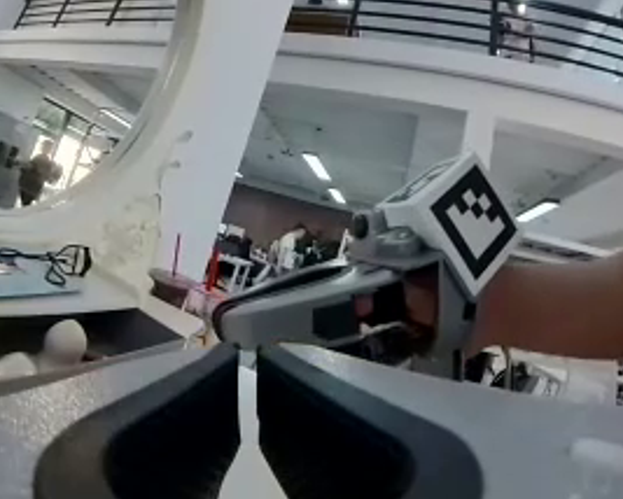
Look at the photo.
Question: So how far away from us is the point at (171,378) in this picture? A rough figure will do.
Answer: ~85 millimeters

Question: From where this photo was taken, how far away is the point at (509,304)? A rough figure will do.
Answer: ~239 millimeters

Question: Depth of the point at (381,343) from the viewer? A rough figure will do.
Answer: ~215 millimeters

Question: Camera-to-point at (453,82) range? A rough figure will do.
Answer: ~2541 millimeters

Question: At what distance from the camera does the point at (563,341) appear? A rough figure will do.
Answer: ~234 millimeters

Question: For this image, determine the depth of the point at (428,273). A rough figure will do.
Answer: ~206 millimeters

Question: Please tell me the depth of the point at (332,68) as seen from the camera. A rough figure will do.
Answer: ~2755 millimeters

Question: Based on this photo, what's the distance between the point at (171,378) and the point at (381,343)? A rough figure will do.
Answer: ~153 millimeters

